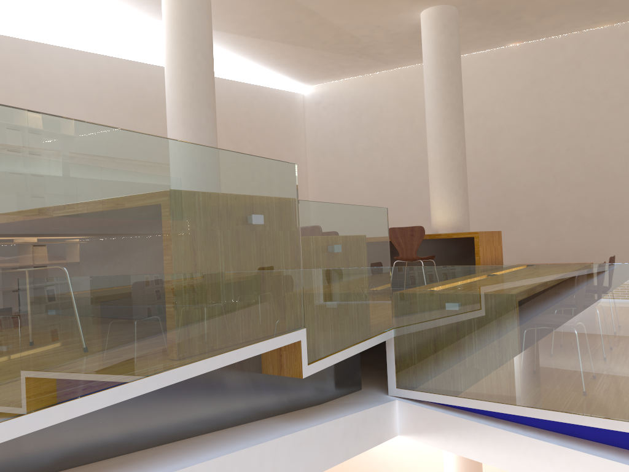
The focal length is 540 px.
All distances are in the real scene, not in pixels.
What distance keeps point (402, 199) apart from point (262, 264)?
6.23 meters

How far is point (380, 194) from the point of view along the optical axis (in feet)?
27.8

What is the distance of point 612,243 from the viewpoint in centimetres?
670

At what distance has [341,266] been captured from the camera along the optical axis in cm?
289

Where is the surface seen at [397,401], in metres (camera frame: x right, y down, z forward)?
(0.52, 1.03, 3.40)

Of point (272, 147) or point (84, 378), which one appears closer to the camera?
point (84, 378)

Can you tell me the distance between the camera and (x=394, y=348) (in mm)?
3455

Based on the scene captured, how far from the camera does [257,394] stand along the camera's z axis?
2583 mm

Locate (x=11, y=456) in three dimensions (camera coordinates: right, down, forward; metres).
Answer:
(-0.86, 0.63, 1.55)

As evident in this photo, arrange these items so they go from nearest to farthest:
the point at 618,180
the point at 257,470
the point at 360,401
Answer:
1. the point at 257,470
2. the point at 360,401
3. the point at 618,180

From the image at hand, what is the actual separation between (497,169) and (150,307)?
6594 millimetres

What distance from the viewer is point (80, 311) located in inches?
59.1

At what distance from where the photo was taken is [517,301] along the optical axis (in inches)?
117

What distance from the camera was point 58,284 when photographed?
4.75ft

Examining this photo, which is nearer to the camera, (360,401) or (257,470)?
(257,470)

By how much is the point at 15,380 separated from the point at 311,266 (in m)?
1.48

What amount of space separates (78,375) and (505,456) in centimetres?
240

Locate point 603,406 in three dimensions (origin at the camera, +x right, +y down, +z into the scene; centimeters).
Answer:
(144, 85, 271)

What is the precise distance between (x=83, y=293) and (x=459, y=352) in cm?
230

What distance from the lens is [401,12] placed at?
6275mm

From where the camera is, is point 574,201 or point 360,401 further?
point 574,201

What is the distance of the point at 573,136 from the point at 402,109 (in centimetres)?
246

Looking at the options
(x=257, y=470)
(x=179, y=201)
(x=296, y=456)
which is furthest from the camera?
(x=296, y=456)
